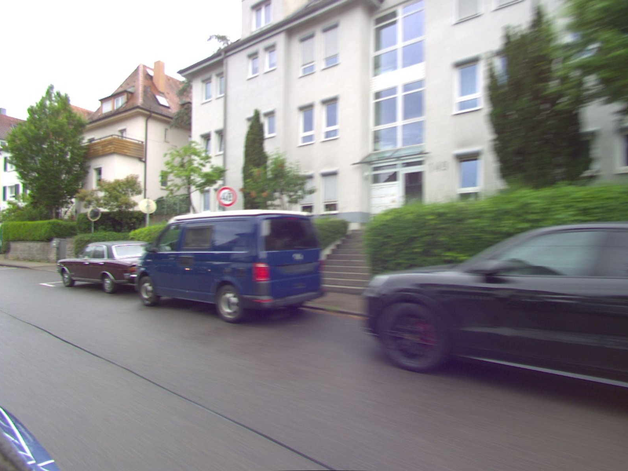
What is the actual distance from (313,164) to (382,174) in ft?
9.01

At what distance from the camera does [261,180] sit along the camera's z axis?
14.5m

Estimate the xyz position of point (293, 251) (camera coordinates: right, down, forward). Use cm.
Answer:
(-37, 28, 710)

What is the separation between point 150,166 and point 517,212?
2592 centimetres

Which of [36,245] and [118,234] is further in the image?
[36,245]

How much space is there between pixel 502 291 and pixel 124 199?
21636 mm

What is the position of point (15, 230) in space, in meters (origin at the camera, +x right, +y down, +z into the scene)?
(-19.44, -0.30, 26.01)

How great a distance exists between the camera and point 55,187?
2570 centimetres

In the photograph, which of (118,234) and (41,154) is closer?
(118,234)

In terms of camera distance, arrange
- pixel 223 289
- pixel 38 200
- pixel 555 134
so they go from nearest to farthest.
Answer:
pixel 223 289
pixel 555 134
pixel 38 200

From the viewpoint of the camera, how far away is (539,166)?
7955 mm

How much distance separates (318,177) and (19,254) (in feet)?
72.6

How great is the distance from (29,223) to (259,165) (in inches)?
761

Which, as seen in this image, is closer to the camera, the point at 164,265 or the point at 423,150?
the point at 164,265

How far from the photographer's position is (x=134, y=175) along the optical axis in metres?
23.2

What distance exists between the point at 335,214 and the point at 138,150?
18.0 m

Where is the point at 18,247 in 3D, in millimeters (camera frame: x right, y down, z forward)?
(-19185, 745, 25974)

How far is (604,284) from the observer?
3.35 m

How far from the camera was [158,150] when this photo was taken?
28.2 metres

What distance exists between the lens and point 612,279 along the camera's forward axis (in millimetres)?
3233

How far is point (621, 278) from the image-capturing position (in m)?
3.21

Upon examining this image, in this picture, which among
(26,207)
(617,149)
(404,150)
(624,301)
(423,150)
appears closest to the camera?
(624,301)

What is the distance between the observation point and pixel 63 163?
83.7ft
